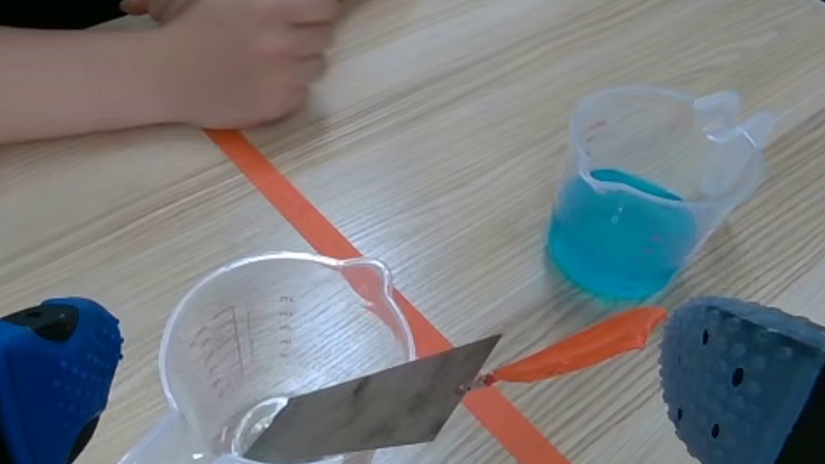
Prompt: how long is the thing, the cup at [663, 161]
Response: It's about 112 millimeters long.

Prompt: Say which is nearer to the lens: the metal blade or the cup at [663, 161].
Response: The closer one is the metal blade.

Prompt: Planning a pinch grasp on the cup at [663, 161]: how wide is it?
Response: Something like 77 millimeters.

